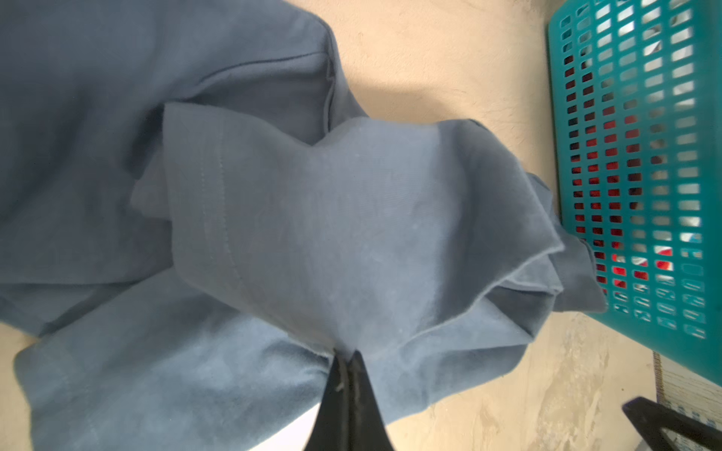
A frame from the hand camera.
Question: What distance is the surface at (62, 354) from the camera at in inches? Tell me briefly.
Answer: About 3.8 inches.

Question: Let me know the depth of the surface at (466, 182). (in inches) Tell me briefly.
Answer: Roughly 4.8 inches from the viewpoint.

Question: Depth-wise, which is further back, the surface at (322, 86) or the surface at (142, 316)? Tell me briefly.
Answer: The surface at (322, 86) is further away.

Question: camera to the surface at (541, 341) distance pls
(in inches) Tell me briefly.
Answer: It's about 9.8 inches away.

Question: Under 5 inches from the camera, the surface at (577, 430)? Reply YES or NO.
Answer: NO

